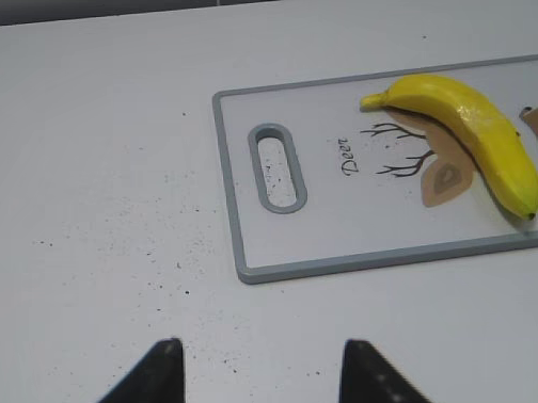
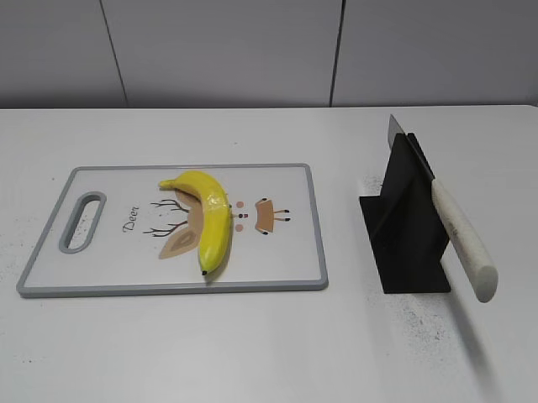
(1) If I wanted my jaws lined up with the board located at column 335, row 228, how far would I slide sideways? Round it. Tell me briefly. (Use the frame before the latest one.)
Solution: Should be 6 centimetres right.
